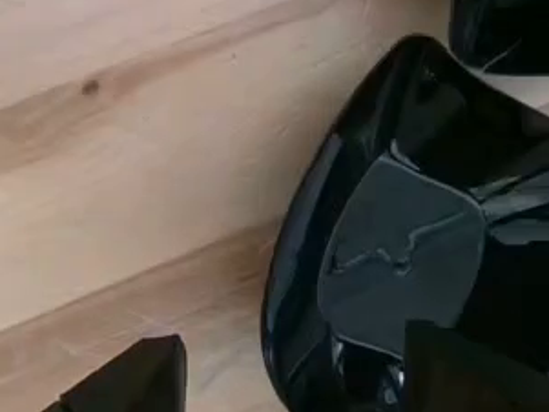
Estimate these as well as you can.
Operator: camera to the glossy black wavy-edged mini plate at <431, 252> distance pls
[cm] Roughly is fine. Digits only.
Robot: 15
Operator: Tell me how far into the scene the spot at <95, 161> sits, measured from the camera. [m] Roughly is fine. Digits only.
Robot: 0.15
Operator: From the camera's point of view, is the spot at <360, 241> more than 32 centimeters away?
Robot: Nope.
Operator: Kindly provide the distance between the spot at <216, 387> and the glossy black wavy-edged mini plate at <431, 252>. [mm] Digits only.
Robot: 71
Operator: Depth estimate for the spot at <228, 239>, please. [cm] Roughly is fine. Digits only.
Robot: 16
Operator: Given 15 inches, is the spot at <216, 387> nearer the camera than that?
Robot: Yep.
